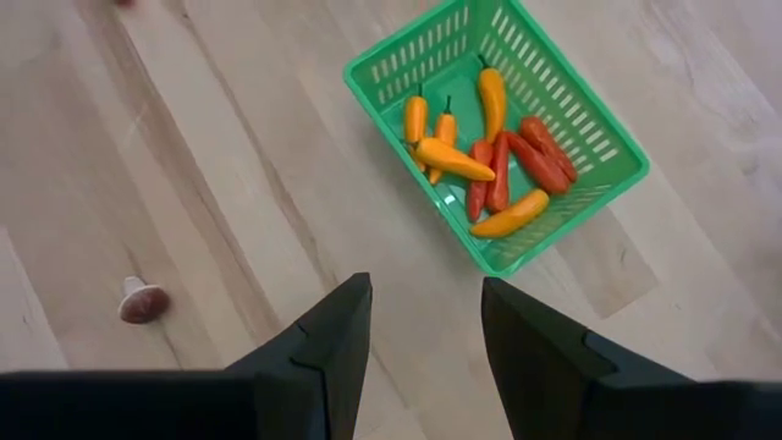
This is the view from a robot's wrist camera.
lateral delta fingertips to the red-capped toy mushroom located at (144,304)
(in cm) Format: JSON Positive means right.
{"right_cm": -16.9}

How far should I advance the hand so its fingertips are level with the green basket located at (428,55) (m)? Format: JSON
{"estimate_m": 0.188}

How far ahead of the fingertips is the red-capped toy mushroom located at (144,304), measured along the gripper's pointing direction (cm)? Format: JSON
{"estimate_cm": 11.9}

